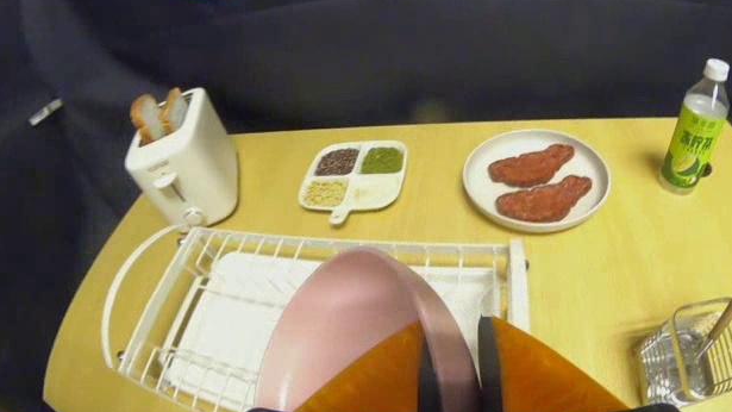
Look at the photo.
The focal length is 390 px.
Q: Calculate the distance from the basket @ x=699, y=369 to the pink plate @ x=348, y=316. Report lengths in cm. A rough figure will do. Write numbers in words.
A: thirty-three centimetres
Q: Identify the one closer to the camera: the spot at x=412, y=2 or the basket @ x=699, y=369.
A: the basket @ x=699, y=369
Q: Find the depth of the pink plate @ x=348, y=316. Report lengths in cm. A rough figure will do. Write numbers in words.
A: twenty-four centimetres
Q: Checking: how far is the spot at x=573, y=329 from my camera right now in cm? A rough figure will do. Write numbers in words.
A: thirty-four centimetres
